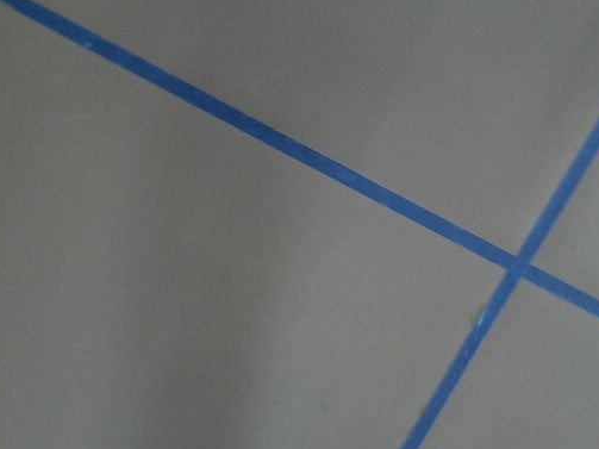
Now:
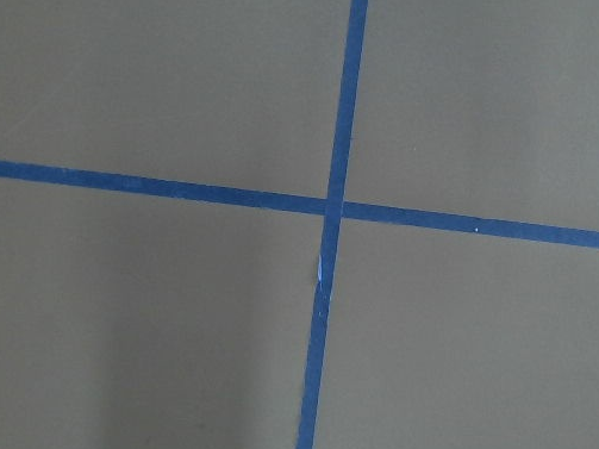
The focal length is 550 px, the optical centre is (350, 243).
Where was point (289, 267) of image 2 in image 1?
[457, 303]
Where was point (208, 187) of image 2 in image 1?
[415, 205]
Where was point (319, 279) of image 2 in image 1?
[478, 323]
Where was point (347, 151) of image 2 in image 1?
[552, 220]
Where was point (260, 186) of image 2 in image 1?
[461, 222]
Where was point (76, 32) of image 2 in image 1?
[350, 8]
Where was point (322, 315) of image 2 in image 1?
[467, 354]
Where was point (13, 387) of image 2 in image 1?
[174, 316]
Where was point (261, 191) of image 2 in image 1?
[460, 226]
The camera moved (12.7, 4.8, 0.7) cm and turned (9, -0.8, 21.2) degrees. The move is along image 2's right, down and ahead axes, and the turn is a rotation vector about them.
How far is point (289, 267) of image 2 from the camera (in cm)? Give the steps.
Same point in image 1: (457, 303)
Lens distortion: small
Without the rotation = (457, 303) rotated by (-9, 0.8, -21.2) degrees = (498, 345)
Disparity in x = 498 - 289 = 209 px
Pixels from centre = 498 - 350 = 148 px
Depth = (focal length × move right - pixels from centre × move ahead) / disparity = (550 × 12.7 - 148 × 0.7) / 209 = (6985 - 103.6) / 209 = 6881.4 / 209 = 32.9 cm
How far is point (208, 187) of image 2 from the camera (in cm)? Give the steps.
Same point in image 1: (415, 205)
Lens distortion: small
Without the rotation = (415, 205) rotated by (-9, 0.8, -21.2) degrees = (420, 267)
Disparity in x = 420 - 208 = 212 px
Pixels from centre = 420 - 350 = 70 px
Depth = (focal length × move right - pixels from centre × move ahead) / disparity = (550 × 12.7 - 70 × 0.7) / 212 = (6985 - 49) / 212 = 6936 / 212 = 32.7 cm
